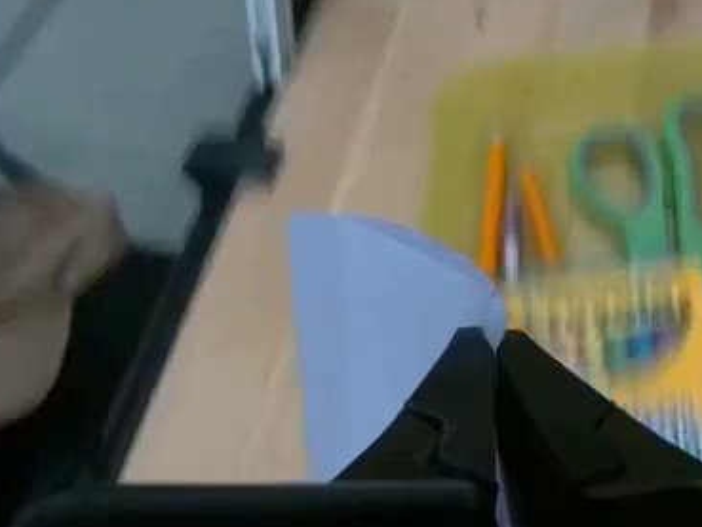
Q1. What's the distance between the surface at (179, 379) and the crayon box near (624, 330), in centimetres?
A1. Roughly 19.5 centimetres.

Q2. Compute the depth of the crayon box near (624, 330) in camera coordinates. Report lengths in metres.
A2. 0.194 metres, roughly.

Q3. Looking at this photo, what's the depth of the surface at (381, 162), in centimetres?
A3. Roughly 30.3 centimetres.

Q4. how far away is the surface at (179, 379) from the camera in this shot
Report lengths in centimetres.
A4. Roughly 29.2 centimetres from the viewpoint.

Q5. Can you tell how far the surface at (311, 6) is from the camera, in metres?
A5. Somewhere near 0.375 metres.

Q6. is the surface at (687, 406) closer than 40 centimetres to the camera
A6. yes

